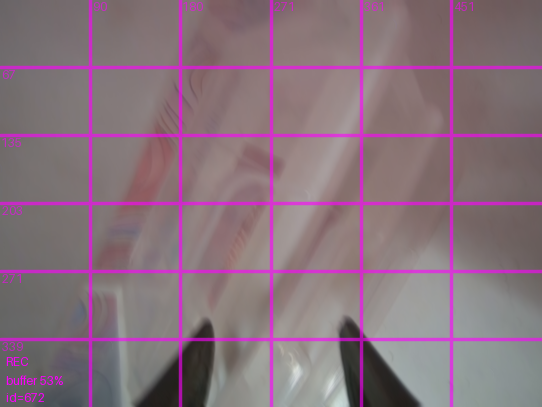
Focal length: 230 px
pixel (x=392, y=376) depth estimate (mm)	64
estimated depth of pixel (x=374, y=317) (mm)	185
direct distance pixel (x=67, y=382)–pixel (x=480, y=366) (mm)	866
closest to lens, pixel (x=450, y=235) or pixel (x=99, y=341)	pixel (x=450, y=235)
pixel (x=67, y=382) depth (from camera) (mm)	601
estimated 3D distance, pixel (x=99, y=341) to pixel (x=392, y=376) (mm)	780
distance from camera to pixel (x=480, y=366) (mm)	136
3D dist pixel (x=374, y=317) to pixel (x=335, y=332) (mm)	58
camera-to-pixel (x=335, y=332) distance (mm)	148
